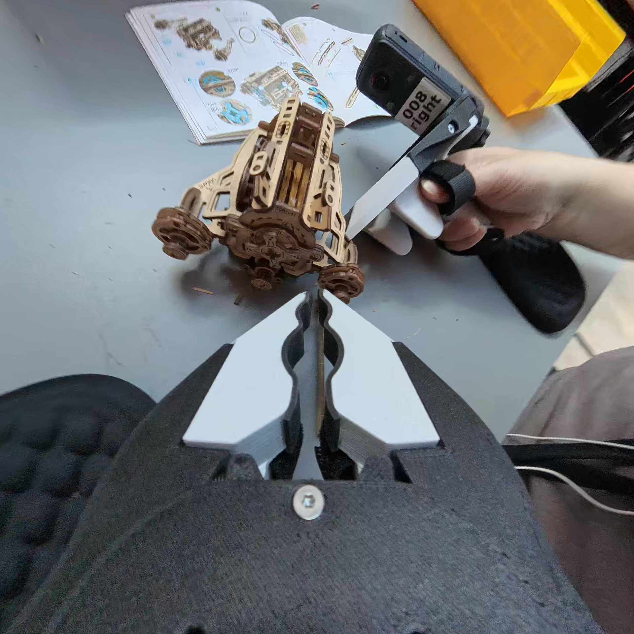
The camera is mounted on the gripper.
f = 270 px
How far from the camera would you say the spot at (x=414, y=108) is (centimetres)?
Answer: approximately 23.5 centimetres
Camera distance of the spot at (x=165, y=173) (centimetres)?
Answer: approximately 19.3 centimetres
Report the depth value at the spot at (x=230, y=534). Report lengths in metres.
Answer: approximately 0.046 metres
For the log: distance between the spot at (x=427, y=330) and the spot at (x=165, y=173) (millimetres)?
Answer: approximately 241 millimetres
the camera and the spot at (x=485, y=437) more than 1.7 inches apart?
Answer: yes
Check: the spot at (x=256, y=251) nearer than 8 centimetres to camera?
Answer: no
